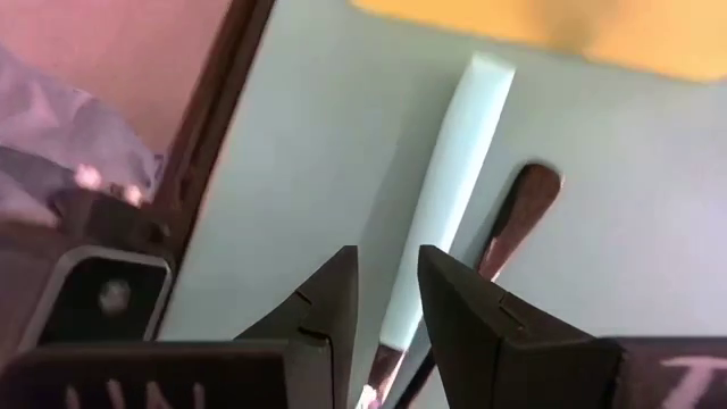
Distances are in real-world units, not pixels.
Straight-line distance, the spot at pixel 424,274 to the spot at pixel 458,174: 0.05 meters.
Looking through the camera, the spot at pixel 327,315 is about 0.07 meters away.
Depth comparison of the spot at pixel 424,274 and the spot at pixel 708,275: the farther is the spot at pixel 708,275.
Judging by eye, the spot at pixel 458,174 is 0.14 meters from the camera.
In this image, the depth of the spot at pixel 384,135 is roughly 0.15 meters.
